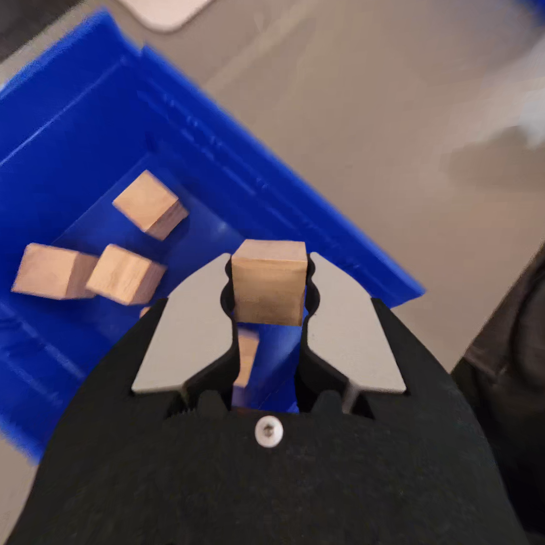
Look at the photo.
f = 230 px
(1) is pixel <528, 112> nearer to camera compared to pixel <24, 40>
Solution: No.
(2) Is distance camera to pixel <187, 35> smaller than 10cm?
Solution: No.
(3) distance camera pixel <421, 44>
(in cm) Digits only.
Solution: 28.6
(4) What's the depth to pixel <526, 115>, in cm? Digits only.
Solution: 29.2
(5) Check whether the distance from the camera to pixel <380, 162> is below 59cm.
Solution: Yes.
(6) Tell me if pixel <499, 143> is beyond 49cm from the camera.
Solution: No.
